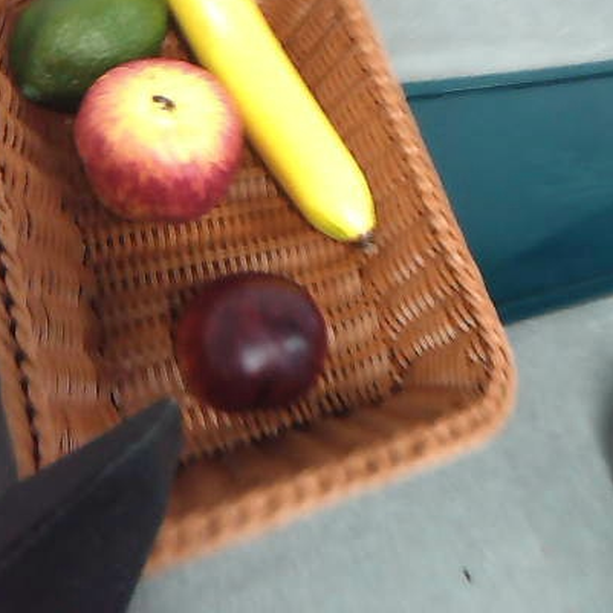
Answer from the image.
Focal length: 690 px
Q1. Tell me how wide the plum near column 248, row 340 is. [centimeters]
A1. 6.0 centimeters

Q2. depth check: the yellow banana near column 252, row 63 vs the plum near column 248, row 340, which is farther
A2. the yellow banana

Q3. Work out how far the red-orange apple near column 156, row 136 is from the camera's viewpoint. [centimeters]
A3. 28.6 centimeters

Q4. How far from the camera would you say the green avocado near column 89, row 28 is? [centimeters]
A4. 31.3 centimeters

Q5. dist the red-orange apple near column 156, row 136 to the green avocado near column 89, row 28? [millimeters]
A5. 71 millimeters

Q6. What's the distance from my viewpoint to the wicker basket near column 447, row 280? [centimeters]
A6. 32.8 centimeters

